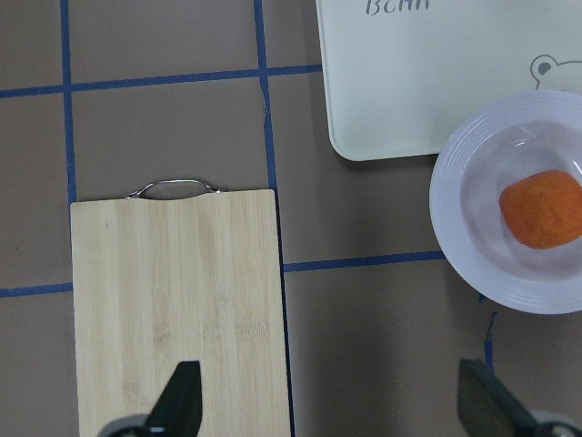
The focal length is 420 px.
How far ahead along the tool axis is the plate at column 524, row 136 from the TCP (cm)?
32.8 centimetres

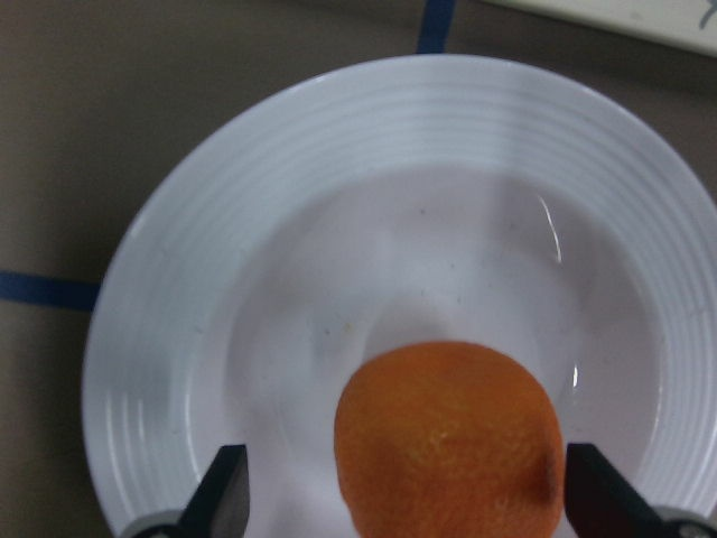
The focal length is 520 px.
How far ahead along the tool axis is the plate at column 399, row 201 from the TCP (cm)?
1.5 centimetres

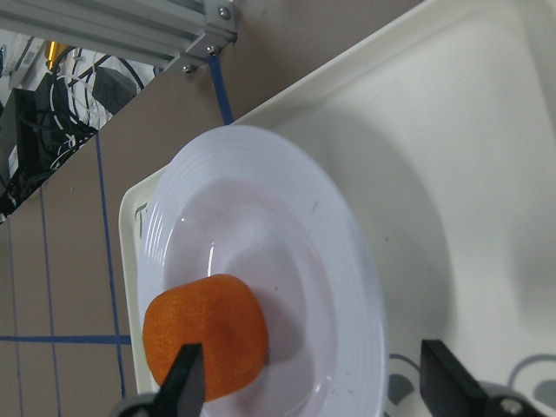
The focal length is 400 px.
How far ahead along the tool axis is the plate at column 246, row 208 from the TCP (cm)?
11.2 centimetres

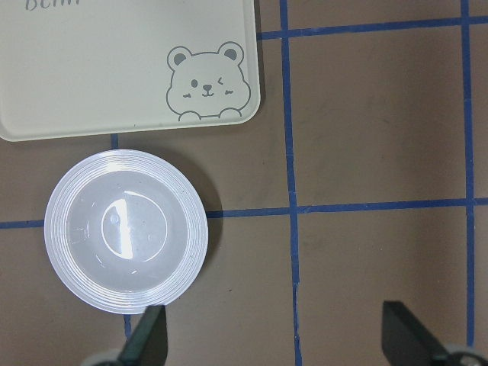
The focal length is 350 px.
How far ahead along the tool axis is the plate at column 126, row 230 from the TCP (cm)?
33.9 centimetres

